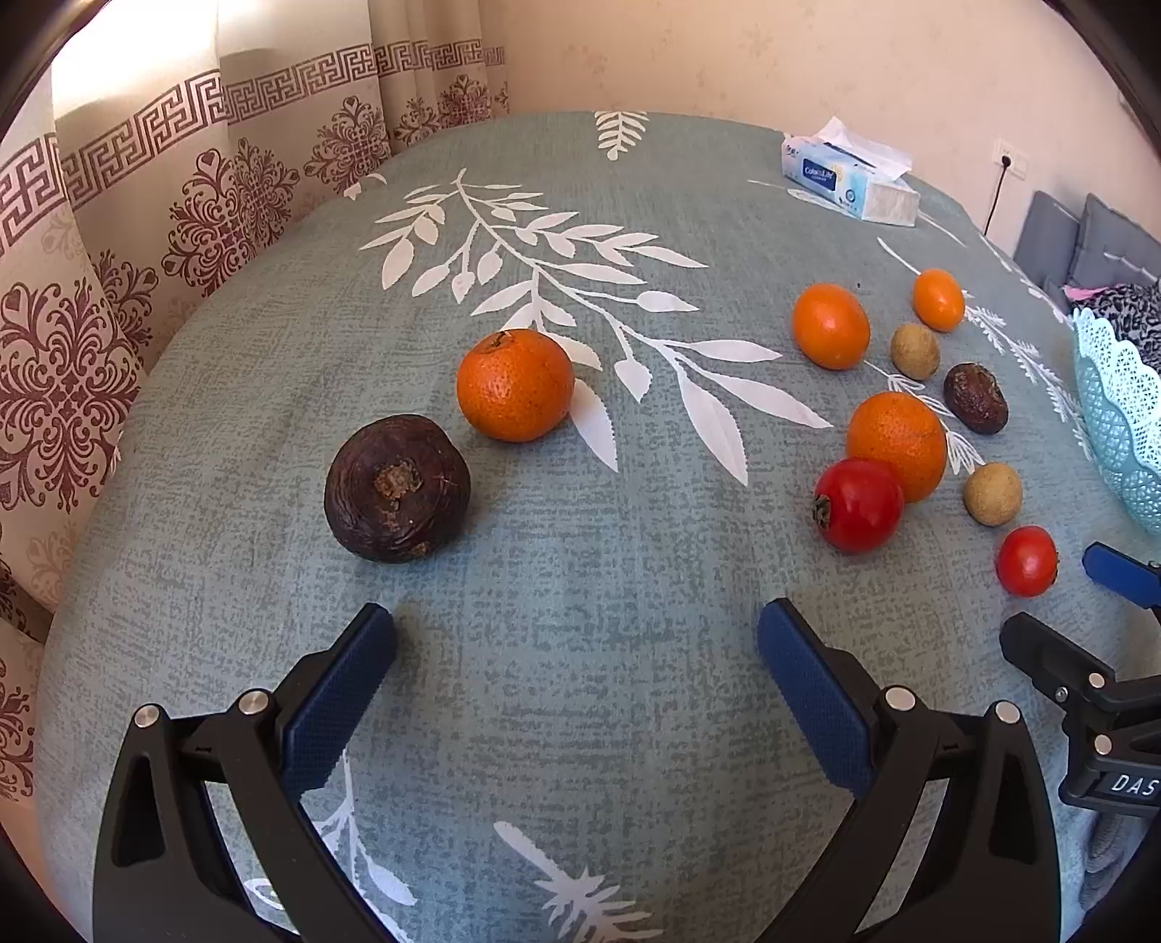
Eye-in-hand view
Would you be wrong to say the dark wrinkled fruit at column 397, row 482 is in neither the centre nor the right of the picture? no
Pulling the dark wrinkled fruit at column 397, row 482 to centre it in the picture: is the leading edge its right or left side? right
